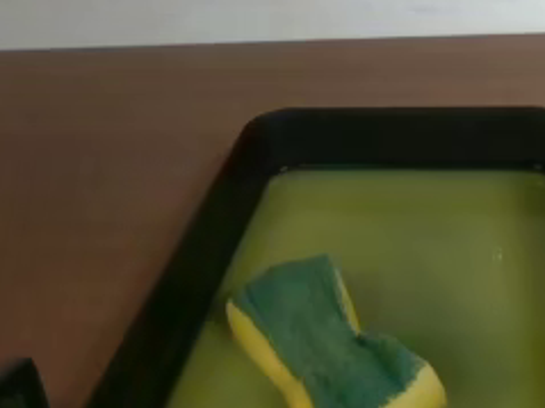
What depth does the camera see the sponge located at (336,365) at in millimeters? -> 297 mm
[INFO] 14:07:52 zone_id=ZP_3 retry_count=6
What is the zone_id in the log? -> The zone_id is ZP_3.
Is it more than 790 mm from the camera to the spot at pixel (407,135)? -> No
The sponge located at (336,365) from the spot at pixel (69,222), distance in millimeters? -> 221 mm
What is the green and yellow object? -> It is a sponge with a green scouring side.
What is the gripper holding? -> The gripper doesn't appear to be holding anything.
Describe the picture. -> A two-coloured sponge lies in a black-rimmed tray that looks yellowish-green inside, on a brown surface.
